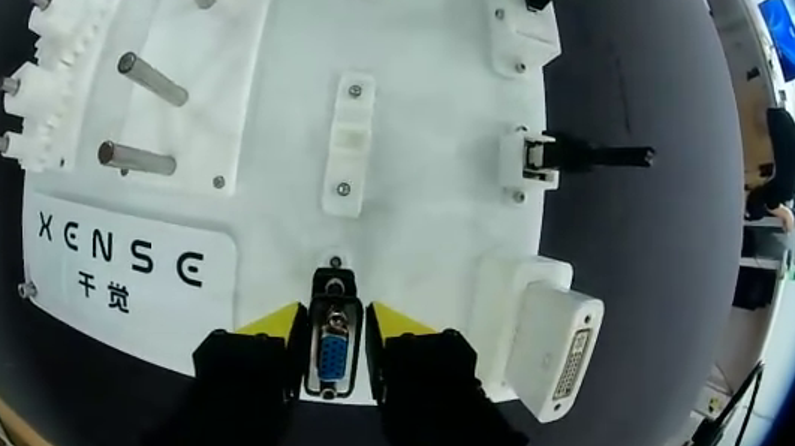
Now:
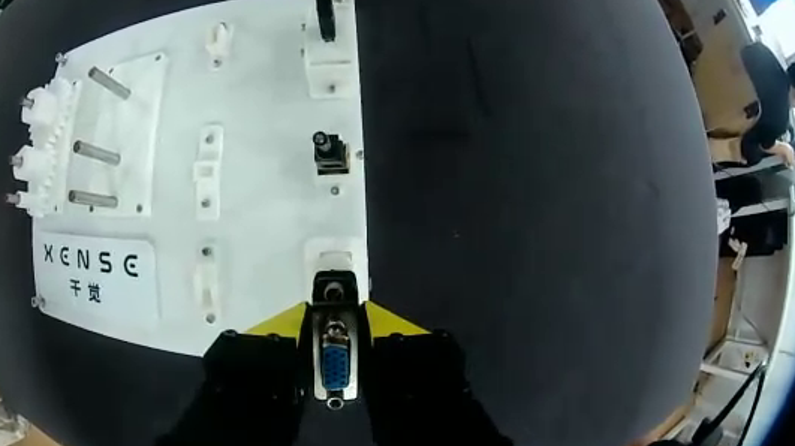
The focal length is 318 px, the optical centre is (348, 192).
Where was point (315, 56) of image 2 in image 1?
[520, 23]
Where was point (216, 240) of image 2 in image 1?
[352, 247]
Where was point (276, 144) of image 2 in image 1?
[452, 121]
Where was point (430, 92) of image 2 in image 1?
[594, 100]
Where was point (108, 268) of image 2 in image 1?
[146, 266]
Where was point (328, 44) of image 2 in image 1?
[532, 14]
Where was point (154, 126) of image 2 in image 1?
[254, 56]
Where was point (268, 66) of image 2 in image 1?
[439, 15]
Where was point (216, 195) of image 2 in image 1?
[360, 178]
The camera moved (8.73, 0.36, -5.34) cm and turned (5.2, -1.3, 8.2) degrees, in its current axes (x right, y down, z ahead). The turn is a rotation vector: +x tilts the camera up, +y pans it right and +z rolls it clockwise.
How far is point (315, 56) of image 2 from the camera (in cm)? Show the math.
In image 1: (520, 23)
Lens distortion: too large to triangulate
Estimated depth ~ 17.0 cm
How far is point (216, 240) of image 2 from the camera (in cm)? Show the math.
In image 1: (352, 247)
Lens distortion: too large to triangulate
Estimated depth ~ 17.8 cm
